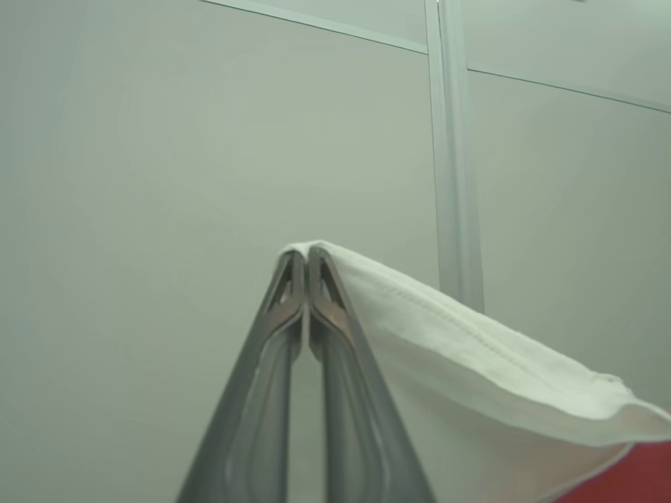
Q1. Judging from the image, how far is pixel (479, 130) from pixel (279, 74)?
(A) 51 cm (B) 30 cm (C) 18 cm (D) 11 cm
A1. (B)

Q2. Which is closer to where the photo was taken from, pixel (479, 130) or pixel (178, 307)?
(A) pixel (479, 130) (B) pixel (178, 307)
A2. (B)

Q3. From this vantage point, how far off is pixel (555, 107)?
(A) 32 cm (B) 18 cm (C) 57 cm (D) 10 cm
A3. (C)

Q4. For this image, determine the depth of pixel (405, 250).
(A) 15 cm (B) 8 cm (C) 46 cm (D) 26 cm
A4. (C)

Q5. Estimate depth: pixel (542, 312).
(A) 110 cm (B) 35 cm (C) 75 cm (D) 52 cm
A5. (D)

Q6. Is pixel (136, 464) further back in the scene than pixel (279, 74)?
(A) No (B) Yes
A6. (A)

